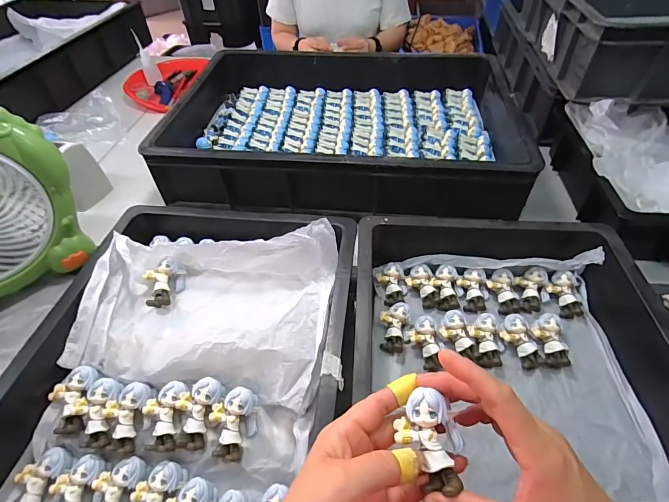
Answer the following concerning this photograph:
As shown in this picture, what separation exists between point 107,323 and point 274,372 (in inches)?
7.84

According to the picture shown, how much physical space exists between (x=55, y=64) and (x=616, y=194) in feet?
3.664

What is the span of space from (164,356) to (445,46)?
2.218 meters

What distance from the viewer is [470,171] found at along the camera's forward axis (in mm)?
518

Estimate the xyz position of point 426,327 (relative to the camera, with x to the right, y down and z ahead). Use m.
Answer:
(0.109, 0.090, 0.440)

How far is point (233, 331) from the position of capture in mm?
368

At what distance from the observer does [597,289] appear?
45.9cm

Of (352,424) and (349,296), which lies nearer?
(352,424)

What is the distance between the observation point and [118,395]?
365mm

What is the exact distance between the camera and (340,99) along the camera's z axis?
78.4 centimetres

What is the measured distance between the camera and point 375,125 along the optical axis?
71.1cm

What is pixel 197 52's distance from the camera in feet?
5.269

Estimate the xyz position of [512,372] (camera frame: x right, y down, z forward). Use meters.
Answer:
(0.203, 0.139, 0.424)

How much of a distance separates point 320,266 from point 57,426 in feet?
1.002

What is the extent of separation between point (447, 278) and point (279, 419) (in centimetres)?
27.3

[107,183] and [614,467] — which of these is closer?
[614,467]

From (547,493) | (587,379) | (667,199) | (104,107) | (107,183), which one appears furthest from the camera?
(104,107)

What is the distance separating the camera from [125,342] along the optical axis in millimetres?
397

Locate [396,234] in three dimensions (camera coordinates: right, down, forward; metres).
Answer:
(0.090, -0.023, 0.536)

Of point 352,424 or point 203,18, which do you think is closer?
point 352,424

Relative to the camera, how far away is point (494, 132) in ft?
2.216

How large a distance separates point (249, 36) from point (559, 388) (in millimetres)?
2523

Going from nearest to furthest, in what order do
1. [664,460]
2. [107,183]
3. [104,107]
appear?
[664,460], [107,183], [104,107]
